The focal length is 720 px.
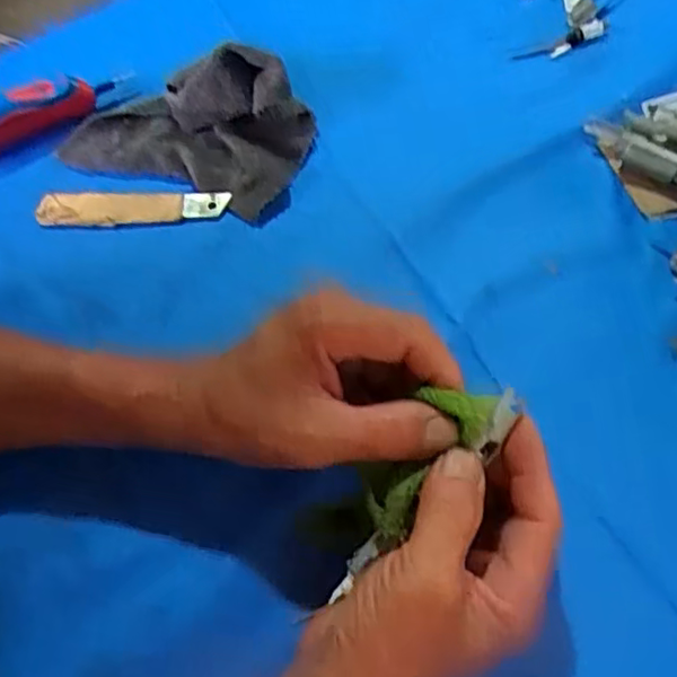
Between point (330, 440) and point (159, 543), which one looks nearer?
point (330, 440)

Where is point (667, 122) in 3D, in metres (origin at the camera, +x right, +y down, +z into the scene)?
(0.210, -0.138, 0.463)

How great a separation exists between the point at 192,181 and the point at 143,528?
220mm

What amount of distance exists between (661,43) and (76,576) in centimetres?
52.0

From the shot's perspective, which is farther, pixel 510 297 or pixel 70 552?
pixel 510 297

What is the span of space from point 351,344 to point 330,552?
0.122 metres

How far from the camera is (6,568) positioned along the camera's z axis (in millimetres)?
367

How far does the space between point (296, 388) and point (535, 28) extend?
0.364 m

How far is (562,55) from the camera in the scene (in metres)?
0.527

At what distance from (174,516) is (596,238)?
301 mm

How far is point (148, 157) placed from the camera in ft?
1.582

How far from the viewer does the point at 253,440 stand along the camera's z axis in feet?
1.059

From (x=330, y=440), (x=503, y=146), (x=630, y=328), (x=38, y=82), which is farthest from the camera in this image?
(x=503, y=146)

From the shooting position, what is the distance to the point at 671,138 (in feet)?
1.514

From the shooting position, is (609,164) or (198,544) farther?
(609,164)

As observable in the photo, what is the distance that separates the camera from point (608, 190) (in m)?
0.467

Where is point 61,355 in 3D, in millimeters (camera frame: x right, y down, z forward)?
(-138, 9, 360)

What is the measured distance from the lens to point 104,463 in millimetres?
387

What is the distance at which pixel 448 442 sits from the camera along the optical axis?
1.041ft

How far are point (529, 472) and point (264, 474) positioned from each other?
0.453 feet

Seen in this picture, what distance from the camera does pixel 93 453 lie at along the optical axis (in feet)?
1.270

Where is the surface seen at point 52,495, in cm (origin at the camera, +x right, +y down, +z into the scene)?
(-15.2, 8.4, 38.5)

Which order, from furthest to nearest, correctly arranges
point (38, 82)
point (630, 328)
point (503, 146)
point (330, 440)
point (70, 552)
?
point (503, 146)
point (38, 82)
point (630, 328)
point (70, 552)
point (330, 440)
